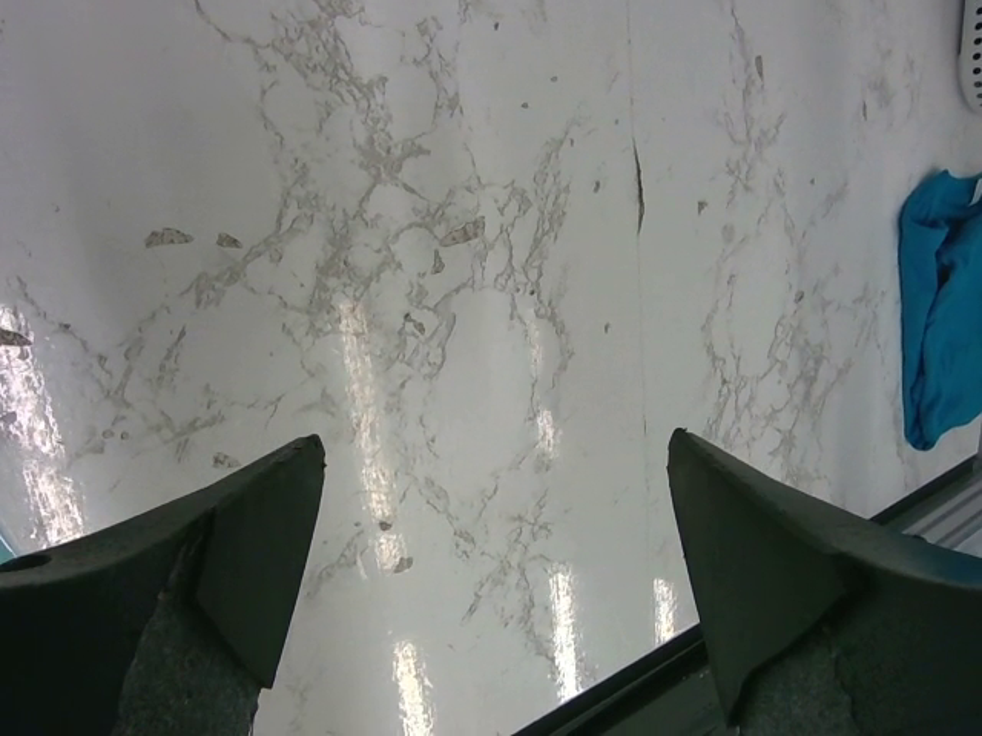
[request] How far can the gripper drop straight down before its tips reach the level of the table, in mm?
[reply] roughly 139 mm
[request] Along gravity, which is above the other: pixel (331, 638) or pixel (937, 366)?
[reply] pixel (937, 366)
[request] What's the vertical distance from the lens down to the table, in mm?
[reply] roughly 262 mm
